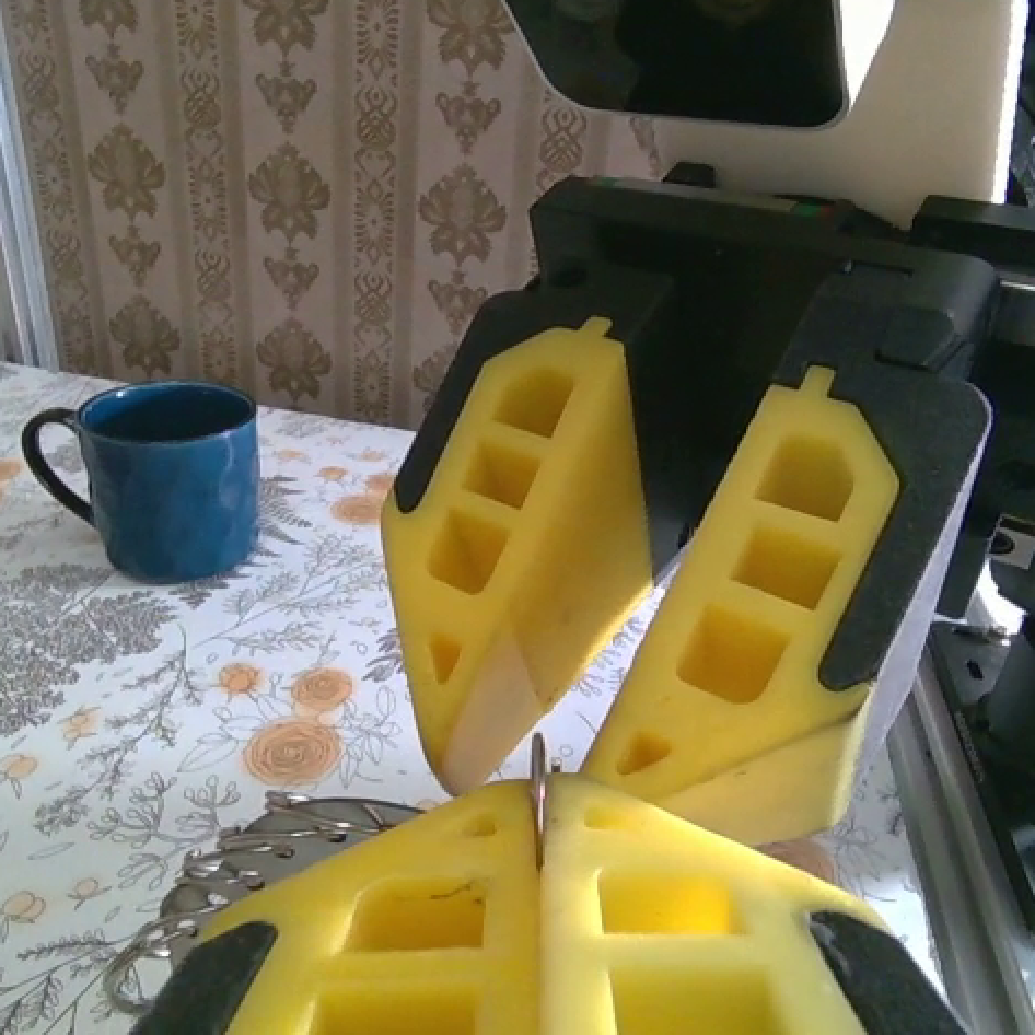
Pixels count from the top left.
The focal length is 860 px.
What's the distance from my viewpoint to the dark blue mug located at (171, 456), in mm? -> 411 mm
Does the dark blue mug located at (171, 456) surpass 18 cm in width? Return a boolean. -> False
